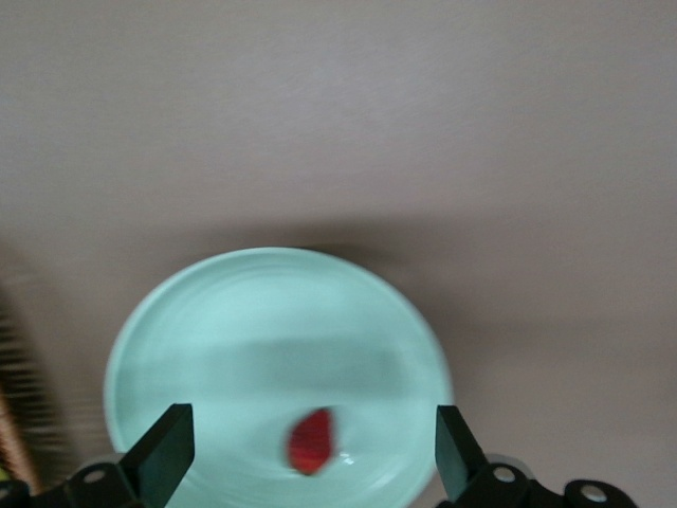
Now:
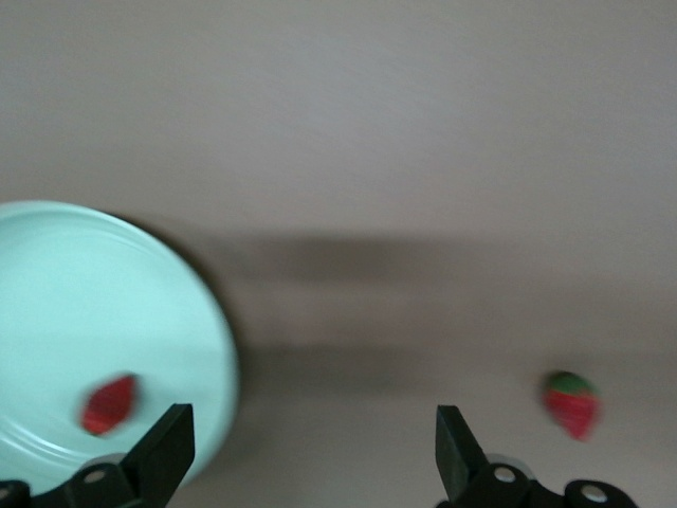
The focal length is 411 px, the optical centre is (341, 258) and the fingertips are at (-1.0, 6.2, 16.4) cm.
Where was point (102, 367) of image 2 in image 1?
[292, 405]
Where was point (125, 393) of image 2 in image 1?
[325, 429]
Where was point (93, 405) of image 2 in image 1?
[297, 448]
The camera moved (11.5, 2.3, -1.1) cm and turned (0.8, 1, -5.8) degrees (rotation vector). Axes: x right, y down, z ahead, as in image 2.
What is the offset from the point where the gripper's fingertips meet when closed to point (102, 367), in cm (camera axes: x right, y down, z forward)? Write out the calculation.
Same point in image 1: (292, 405)
Lens distortion: small
Without the rotation = (292, 405) rotated by (-0.8, -1, 5.8) degrees = (269, 406)
Parallax in x = 269 - 102 = 167 px
Pixels from centre = 269 - 341 = -72 px
Depth = (focal length × move right - pixels from centre × move ahead) / parallax = (411 × 11.5 - (-72) × (-1.1)) / 167 = (4726.5 - 79.2) / 167 = 4647.3 / 167 = 27.8 cm
Right of the camera ≈ -16.4 cm
Down from the camera ≈ 7.5 cm
From the fingertips = (right, down, depth) - fingertips = (-16.4, 7.5, 27.8) - (-1.0, 6.2, 16.4) = (-15.4, 1.3, 11.4) cm
Would closing now pinch that exact spot? no
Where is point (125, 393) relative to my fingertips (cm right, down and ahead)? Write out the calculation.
Same point in image 1: (325, 429)
Lens distortion: small
Without the rotation = (325, 429) rotated by (-0.8, -1, 5.8) degrees = (300, 433)
Parallax in x = 300 - 125 = 175 px
Pixels from centre = 300 - 341 = -41 px
Depth = (focal length × move right - pixels from centre × move ahead) / parallax = (411 × 11.5 - (-41) × (-1.1)) / 175 = (4726.5 - 45.1) / 175 = 4681.4 / 175 = 26.8 cm
Right of the camera ≈ -14.3 cm
Down from the camera ≈ 8.8 cm
From the fingertips = (right, down, depth) - fingertips = (-14.3, 8.8, 26.8) - (-1.0, 6.2, 16.4) = (-13.3, 2.6, 10.4) cm
Would closing now pinch that exact spot? no
